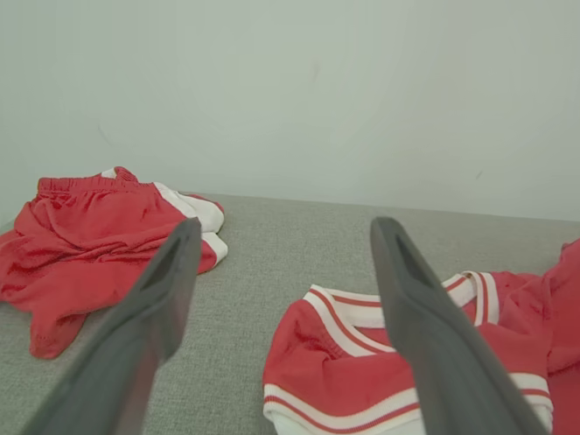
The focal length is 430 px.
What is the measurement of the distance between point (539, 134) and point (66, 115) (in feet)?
2.314

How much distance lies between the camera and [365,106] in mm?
610

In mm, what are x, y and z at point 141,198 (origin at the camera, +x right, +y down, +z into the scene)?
(-136, -18, 387)

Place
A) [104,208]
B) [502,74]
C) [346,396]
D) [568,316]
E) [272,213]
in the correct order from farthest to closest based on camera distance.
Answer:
[502,74] > [272,213] > [104,208] > [568,316] > [346,396]

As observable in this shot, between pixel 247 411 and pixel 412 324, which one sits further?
pixel 247 411

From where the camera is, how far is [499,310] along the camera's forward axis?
12.19 inches

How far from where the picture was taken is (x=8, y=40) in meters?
0.589

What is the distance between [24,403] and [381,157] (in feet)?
1.764

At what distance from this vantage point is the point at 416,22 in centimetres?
56.7

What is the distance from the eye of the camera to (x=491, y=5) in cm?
55.5

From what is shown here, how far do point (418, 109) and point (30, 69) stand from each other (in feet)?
1.873

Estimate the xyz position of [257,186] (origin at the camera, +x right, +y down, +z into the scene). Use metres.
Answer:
(-0.048, -0.048, 0.661)

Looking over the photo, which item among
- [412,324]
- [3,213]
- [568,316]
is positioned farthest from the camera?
[3,213]

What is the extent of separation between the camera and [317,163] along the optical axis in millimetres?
645

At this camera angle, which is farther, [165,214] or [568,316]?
[165,214]

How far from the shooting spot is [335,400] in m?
0.229

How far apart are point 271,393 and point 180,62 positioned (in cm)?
51.8

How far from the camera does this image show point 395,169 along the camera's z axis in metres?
0.645

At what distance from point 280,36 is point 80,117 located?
324mm

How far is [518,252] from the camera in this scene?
40.6 cm

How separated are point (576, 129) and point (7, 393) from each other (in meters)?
0.733

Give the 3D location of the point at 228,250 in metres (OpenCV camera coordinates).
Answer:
(-0.053, 0.030, 0.374)

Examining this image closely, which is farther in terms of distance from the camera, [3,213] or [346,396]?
[3,213]
